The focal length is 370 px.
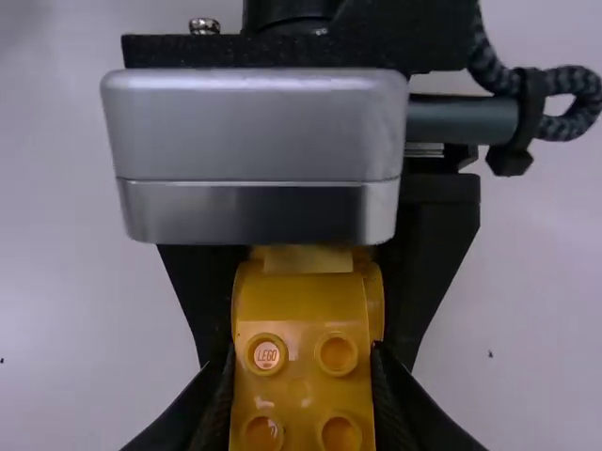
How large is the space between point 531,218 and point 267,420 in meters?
0.163

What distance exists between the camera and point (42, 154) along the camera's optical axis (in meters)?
0.208

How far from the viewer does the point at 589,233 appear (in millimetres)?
175

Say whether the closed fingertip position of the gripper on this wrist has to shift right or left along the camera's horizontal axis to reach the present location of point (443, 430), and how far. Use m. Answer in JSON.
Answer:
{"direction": "right", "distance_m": 0.021}

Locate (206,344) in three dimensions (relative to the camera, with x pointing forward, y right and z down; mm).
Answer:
(119, -31, 37)

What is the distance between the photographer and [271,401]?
82 mm

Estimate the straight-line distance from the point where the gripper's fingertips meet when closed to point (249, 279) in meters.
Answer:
0.026

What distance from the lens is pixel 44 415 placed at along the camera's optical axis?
148 millimetres

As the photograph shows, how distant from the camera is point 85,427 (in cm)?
14.6

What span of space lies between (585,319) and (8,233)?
0.275 m

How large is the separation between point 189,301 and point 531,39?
26.3 centimetres

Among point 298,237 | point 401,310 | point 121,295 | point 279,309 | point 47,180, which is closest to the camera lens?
point 298,237

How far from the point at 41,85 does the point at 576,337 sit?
32.3 centimetres

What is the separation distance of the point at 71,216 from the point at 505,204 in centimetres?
22.1

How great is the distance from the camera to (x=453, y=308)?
0.161 m

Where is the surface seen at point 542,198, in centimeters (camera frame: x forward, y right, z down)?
(18.4, 12.1, -1.6)

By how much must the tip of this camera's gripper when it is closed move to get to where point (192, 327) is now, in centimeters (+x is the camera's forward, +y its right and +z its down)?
(2.3, -3.6, -0.4)

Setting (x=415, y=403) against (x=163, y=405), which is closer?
(x=415, y=403)

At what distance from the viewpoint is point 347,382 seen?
0.082 m

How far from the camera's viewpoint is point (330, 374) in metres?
0.081

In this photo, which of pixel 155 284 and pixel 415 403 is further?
pixel 155 284

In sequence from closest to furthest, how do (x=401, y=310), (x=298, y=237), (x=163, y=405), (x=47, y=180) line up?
(x=298, y=237)
(x=401, y=310)
(x=163, y=405)
(x=47, y=180)

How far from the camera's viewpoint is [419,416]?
0.059 metres

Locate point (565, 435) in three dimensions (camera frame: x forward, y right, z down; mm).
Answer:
(139, 100, 78)

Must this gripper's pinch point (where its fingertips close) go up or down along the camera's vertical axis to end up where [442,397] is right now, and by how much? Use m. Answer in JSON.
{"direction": "down", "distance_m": 0.032}

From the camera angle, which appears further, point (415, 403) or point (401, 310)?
point (401, 310)
